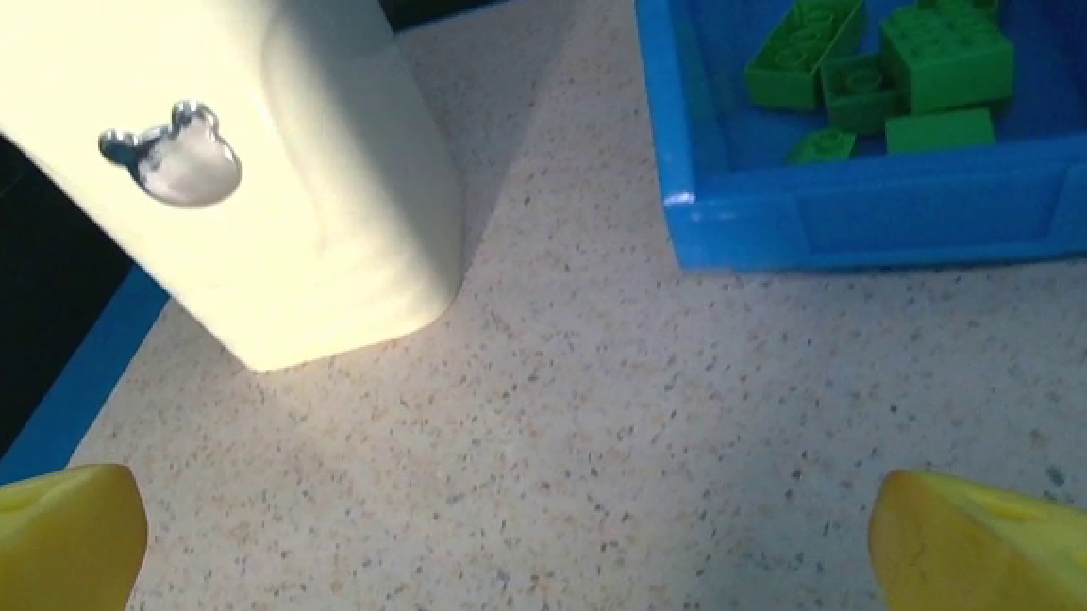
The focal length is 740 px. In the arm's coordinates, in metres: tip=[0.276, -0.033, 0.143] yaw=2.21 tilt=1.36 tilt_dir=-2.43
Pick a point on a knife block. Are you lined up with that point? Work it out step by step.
Knife block: at (212, 112)
Going straight down, the gripper lands: below the picture
Offset right in the picture ≈ -0.108 m
Offset up in the picture ≈ 0.170 m
Picture right, in the arm's axes = (cos(yaw), sin(yaw)) = (cos(2.21), sin(2.21)) = (-0.597, 0.803)
Picture up, in the arm's axes = (-sin(yaw), cos(yaw)) = (-0.803, -0.597)
Move = offset right · picture right + offset up · picture up = -0.108 · (-0.597, 0.803) + 0.170 · (-0.803, -0.597) = (-0.072, -0.188) m
New position = tip + move = (0.276, -0.033) + (-0.072, -0.188) = (0.204, -0.221) m
Length of the move = √((-0.072)² + (-0.188)²) = 0.201 m
Lined up (within 0.02 m)? 0.201 ≥ 0.02, so no
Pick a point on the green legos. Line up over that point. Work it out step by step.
Green legos: at (891, 63)
Going straight down, the gripper lands: below the picture
Offset right in the picture ≈ 0.126 m
Offset up in the picture ≈ 0.213 m
Picture right, in the arm's axes = (cos(yaw), sin(yaw)) = (cos(2.21), sin(2.21)) = (-0.597, 0.803)
Picture up, in the arm's axes = (-sin(yaw), cos(yaw)) = (-0.803, -0.597)
Move = offset right · picture right + offset up · picture up = 0.126 · (-0.597, 0.803) + 0.213 · (-0.803, -0.597) = (-0.246, -0.026) m
New position = tip + move = (0.276, -0.033) + (-0.246, -0.026) = (0.030, -0.059) m
Length of the move = √((-0.246)² + (-0.026)²) = 0.247 m
Lined up before moving (within 0.02 m)? 0.247 ≥ 0.02, so no
